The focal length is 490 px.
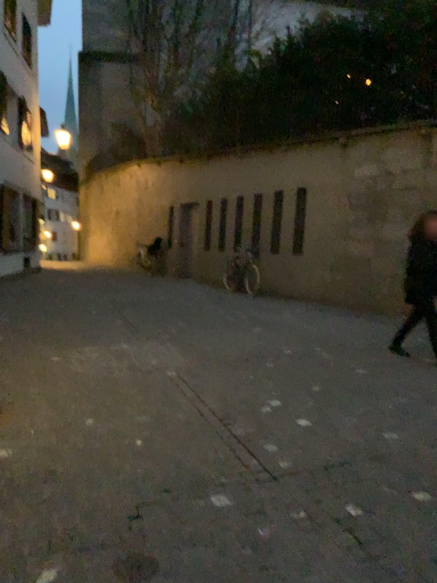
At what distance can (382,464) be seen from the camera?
2994 millimetres

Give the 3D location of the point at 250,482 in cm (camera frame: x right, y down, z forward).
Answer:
(19, 112, 275)

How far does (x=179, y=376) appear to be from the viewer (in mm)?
4672

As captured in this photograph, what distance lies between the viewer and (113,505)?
8.02 feet

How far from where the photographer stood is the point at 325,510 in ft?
8.22

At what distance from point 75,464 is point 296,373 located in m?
2.51

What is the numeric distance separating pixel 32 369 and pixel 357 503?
132 inches

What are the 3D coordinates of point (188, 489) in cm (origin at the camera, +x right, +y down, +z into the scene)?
(-16, 111, 264)

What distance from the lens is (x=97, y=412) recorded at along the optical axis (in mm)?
3688

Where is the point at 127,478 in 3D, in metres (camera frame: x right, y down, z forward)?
(-0.51, 1.08, 2.73)

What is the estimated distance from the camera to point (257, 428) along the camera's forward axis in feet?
11.5

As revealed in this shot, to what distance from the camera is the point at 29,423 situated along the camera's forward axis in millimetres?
3428

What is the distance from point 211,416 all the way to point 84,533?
5.23 ft

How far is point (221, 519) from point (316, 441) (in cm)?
114

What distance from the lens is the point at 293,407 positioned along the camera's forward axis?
3.91 m

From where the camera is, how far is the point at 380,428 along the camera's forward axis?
11.6 feet
